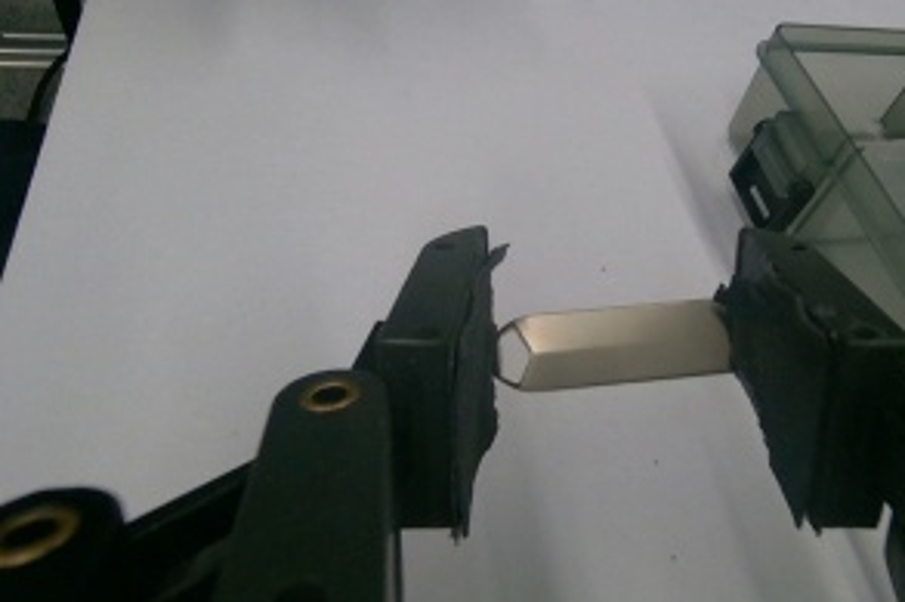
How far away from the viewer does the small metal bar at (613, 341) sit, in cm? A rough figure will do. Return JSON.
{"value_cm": 9}
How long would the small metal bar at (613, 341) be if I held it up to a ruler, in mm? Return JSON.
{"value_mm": 31}
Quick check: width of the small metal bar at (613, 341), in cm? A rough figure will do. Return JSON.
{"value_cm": 1}
